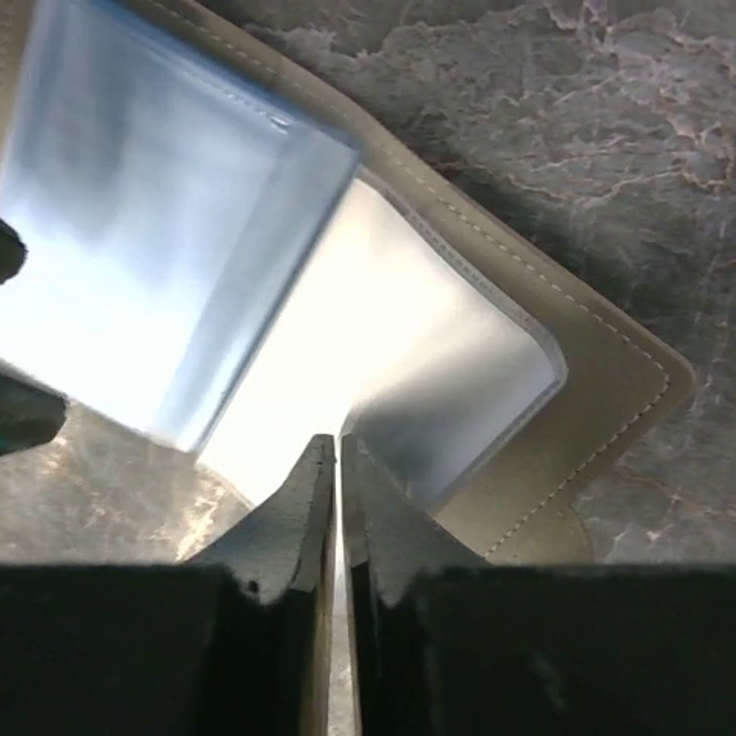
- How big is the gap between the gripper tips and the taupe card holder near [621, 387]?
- approximately 6.1 centimetres
